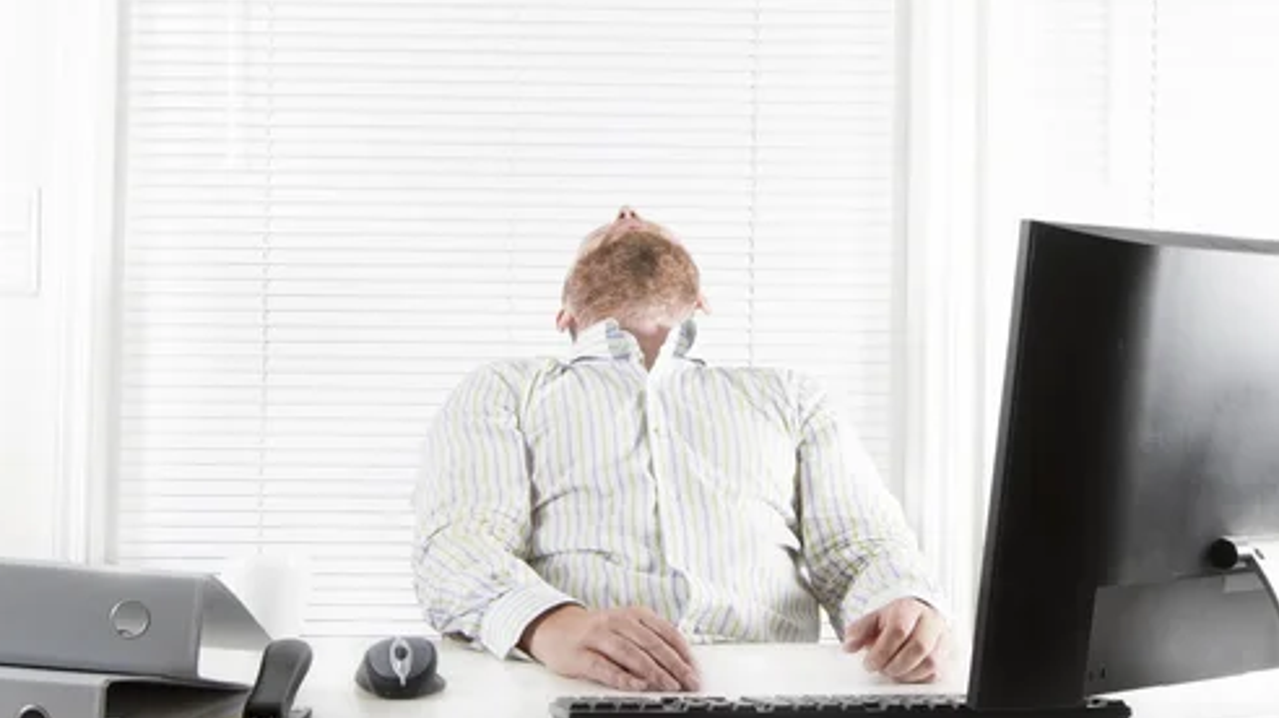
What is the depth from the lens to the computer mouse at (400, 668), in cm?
130.7
